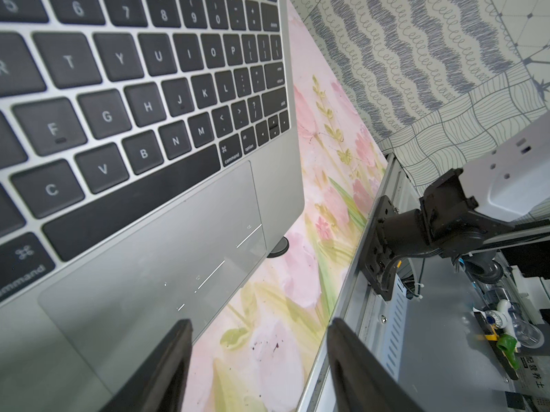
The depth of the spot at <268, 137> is 197 mm.
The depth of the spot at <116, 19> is 88 mm.
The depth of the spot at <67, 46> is 77 mm.
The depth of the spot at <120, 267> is 105 mm.
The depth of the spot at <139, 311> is 117 mm.
